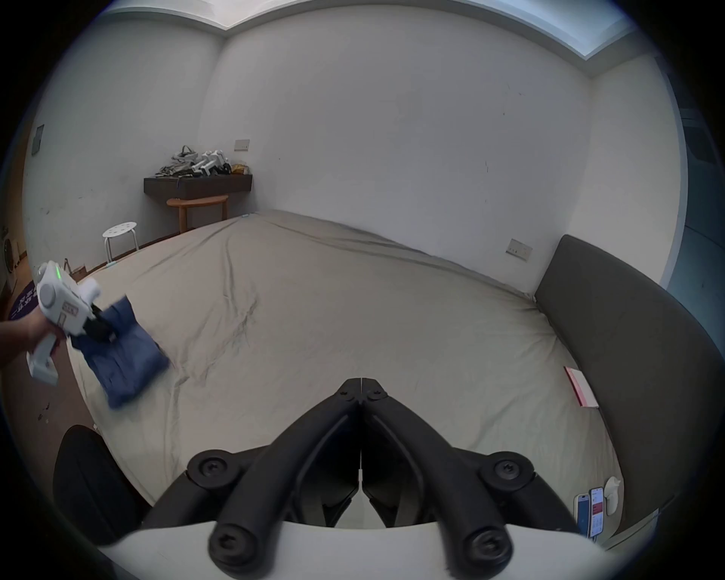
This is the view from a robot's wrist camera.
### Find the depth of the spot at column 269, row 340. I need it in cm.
about 45.0cm

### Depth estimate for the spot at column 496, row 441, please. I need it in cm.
about 32.2cm

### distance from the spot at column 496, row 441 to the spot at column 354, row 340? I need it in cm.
about 41.6cm

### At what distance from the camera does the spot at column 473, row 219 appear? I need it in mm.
about 1144mm

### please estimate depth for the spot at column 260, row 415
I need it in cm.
about 29.8cm

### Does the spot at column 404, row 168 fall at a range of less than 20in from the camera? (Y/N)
N

